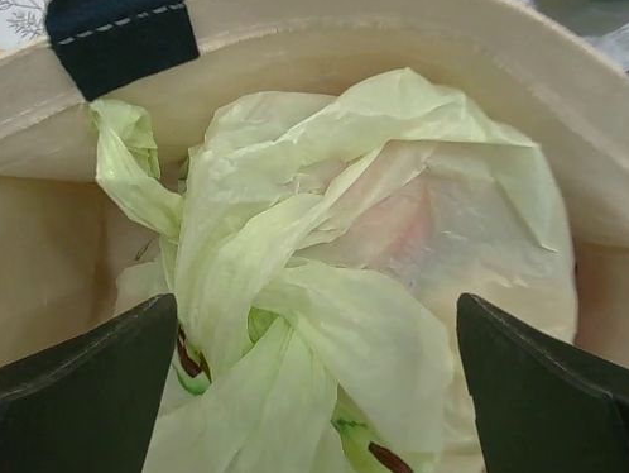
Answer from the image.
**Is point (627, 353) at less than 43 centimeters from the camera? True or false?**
true

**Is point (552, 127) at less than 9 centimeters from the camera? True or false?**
false

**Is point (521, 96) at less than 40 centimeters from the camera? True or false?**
true

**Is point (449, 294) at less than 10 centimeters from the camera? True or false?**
false

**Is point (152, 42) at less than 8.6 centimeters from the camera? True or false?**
false

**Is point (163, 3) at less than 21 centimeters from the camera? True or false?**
true

